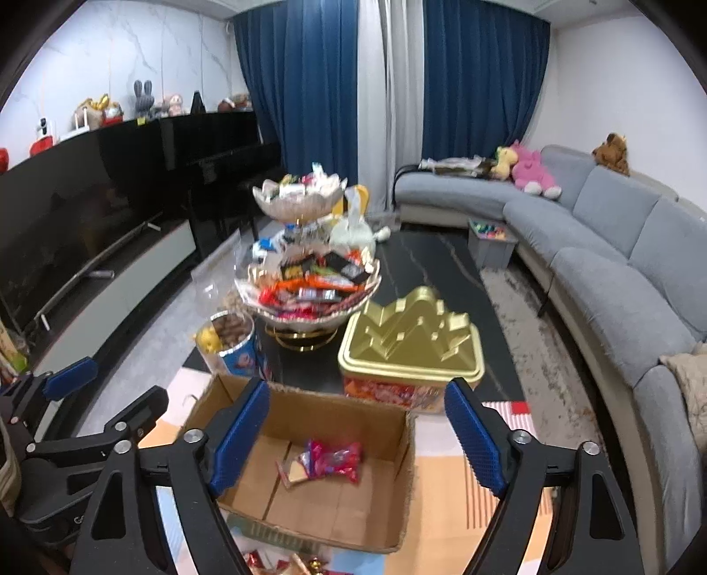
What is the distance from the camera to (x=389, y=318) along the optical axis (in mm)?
357

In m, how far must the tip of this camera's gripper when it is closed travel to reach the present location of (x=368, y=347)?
0.23

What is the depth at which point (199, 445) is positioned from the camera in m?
0.07

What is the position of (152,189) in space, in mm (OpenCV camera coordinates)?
(-1321, -738, 1272)

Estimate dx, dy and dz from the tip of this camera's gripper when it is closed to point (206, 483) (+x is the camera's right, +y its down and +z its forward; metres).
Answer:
(-0.048, 0.019, -0.068)

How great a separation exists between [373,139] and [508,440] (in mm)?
2524

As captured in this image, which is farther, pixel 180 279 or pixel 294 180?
pixel 180 279

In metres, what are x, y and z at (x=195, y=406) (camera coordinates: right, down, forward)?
(-0.180, 0.113, 0.249)

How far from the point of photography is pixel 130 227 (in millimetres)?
1172

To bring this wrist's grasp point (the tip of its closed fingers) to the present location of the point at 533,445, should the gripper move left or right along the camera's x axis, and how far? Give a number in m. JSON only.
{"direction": "right", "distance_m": 0.060}

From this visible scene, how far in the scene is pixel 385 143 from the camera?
2109 mm

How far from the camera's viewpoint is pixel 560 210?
4.670 ft

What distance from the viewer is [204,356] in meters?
0.36

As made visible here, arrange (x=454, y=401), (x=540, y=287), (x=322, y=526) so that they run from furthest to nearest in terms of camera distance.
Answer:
1. (x=540, y=287)
2. (x=322, y=526)
3. (x=454, y=401)

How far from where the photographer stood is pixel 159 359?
3.329 ft

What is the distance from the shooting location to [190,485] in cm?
5.5

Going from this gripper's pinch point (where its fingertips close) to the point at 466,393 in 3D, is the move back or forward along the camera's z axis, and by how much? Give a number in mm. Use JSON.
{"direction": "back", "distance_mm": 21}

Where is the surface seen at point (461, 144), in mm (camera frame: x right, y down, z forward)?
(958, -1472, 2072)

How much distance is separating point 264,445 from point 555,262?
1239mm

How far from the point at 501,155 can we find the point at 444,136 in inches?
21.03

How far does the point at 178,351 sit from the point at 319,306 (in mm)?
986

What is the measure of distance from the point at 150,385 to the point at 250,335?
38.06 inches

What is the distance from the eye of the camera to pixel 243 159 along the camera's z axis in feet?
5.48

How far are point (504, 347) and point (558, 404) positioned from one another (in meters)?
0.59

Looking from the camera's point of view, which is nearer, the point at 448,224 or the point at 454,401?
the point at 454,401

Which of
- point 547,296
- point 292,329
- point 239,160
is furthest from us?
point 239,160
